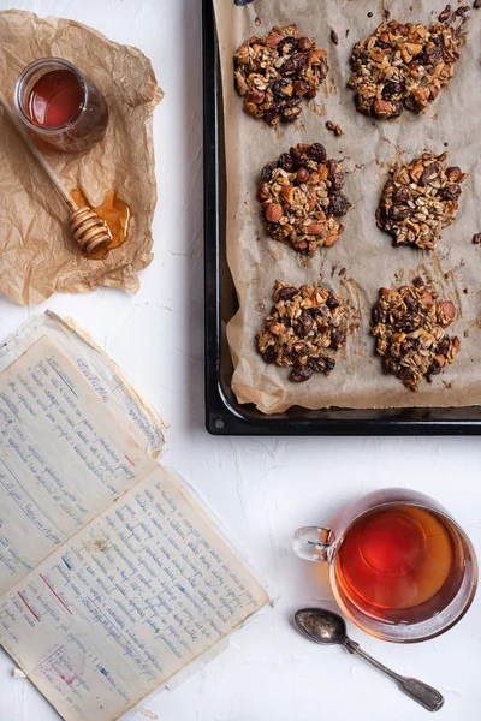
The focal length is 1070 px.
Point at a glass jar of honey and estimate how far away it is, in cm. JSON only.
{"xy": [60, 106], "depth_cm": 82.9}
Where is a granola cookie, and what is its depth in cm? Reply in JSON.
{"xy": [405, 64], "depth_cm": 81.7}
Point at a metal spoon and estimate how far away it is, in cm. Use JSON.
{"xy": [338, 633], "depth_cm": 82.6}
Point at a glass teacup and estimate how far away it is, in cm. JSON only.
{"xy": [397, 565], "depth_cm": 78.7}
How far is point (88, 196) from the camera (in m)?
0.842
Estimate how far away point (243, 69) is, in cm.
81.4
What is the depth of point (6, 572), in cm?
87.1
